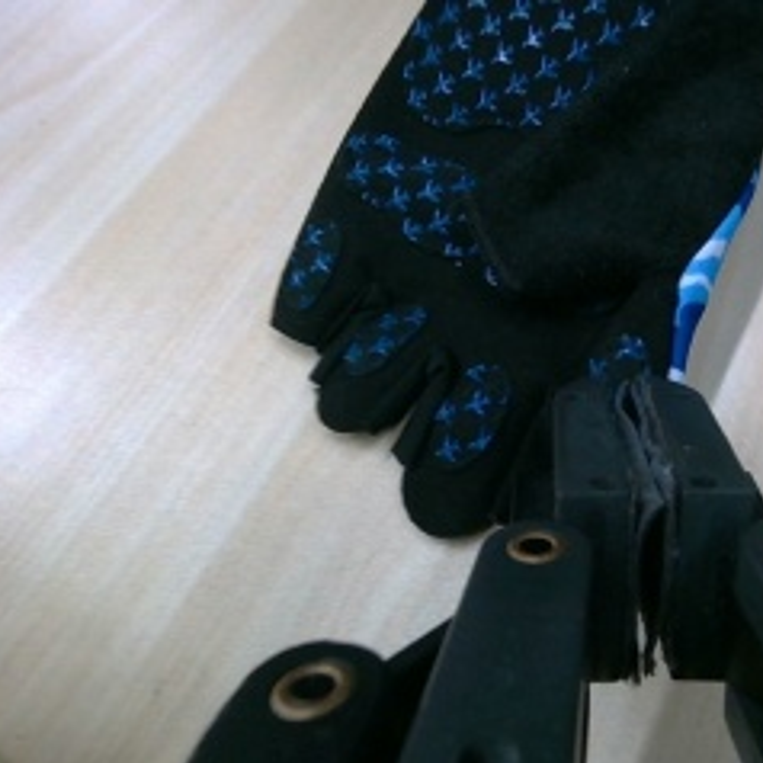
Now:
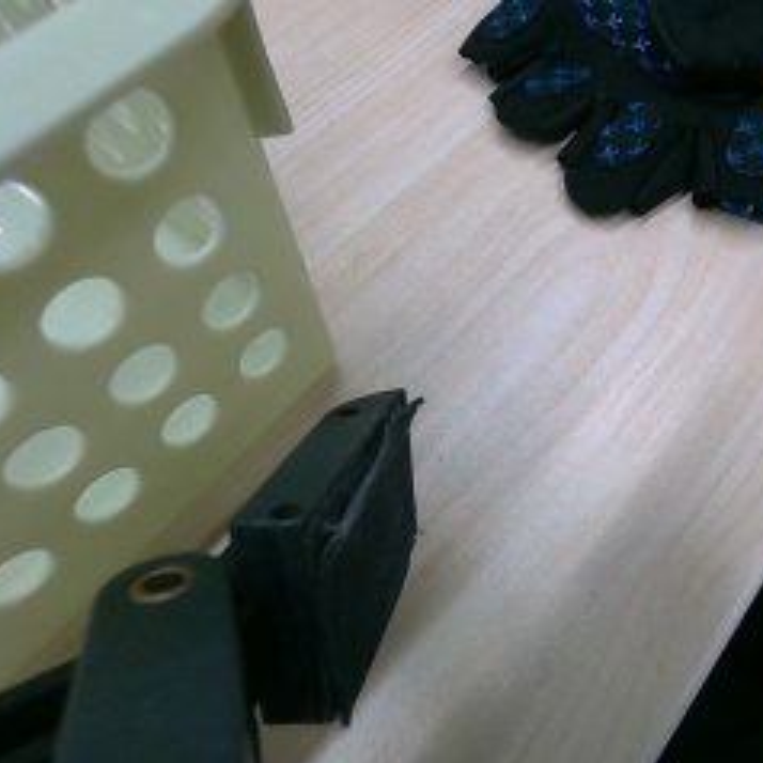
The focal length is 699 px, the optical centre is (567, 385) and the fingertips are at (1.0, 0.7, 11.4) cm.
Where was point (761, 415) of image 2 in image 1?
out of view
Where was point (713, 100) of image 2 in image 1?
[583, 315]
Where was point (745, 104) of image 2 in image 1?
[615, 316]
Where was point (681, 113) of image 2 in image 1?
[536, 366]
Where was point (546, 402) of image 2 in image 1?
out of view
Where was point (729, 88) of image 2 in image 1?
[593, 296]
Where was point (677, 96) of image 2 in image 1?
[535, 321]
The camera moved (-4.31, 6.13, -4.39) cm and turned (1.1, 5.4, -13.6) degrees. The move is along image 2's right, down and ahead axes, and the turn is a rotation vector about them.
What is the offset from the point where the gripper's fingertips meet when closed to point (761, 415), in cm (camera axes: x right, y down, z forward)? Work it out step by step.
Match in image 1: out of view, so can't triangulate
Estimated depth ≈ 13.8 cm
Right of the camera = (x - centre x) * depth / focal length = (761 - 567) * 13.8 / 699 = 3.8 cm
Down from the camera = (y - centre y) * depth / focal length = (415 - 385) * 13.8 / 699 = 0.6 cm
From the fingertips = (right, down, depth) - fingertips = (3.8, 0.6, 13.8) - (1.0, 0.7, 11.4) = (2.8, -0.1, 2.4) cm
If I closed now, would that point be between the fingertips? no
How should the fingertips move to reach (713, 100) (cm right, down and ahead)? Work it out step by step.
Match in image 1: (583, 315)
Lens distortion: small
Corrected for the turn = (583, 315) rotated by (-1.1, -5.4, 13.6) degrees = (532, 326)
Shift in y = 326 - 100 = 226 px
Pixels from centre = 326 - 385 = -59 px
Depth = (focal length * move down - pixels from centre * move ahead) / shift = (699 * 6.13 - (-59) * (-4.39)) / 226 = (4284.87 - 259.01) / 226 = 4025.86 / 226 = 17.8 cm
Right of the camera = (x - centre x) * depth / focal length = (713 - 567) * 17.8 / 699 = 3.7 cm
Down from the camera = (y - centre y) * depth / focal length = (100 - 385) * 17.8 / 699 = -7.3 cm
From the fingertips = (right, down, depth) - fingertips = (3.7, -7.3, 17.8) - (1.0, 0.7, 11.4) = (2.7, -8.0, 6.4) cm
If I closed now, would that point be between the fingertips? no
